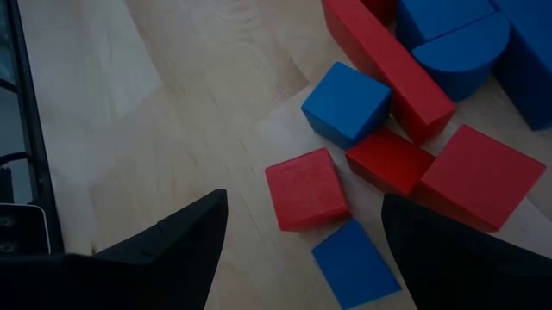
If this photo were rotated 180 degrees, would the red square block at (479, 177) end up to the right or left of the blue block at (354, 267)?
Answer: Left.
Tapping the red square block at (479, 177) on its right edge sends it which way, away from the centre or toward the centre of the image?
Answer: Toward the centre.
